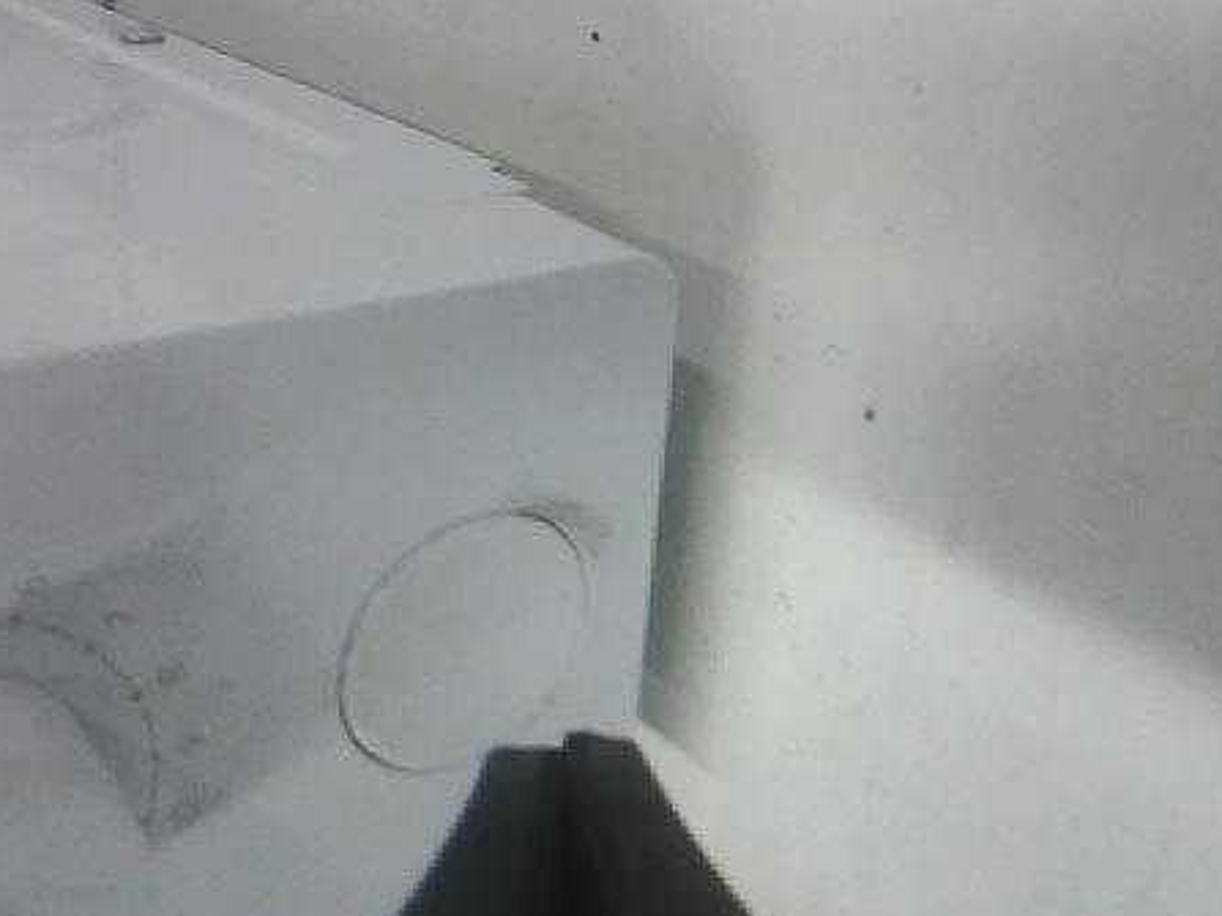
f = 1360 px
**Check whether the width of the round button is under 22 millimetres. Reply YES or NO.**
NO

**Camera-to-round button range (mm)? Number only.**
162

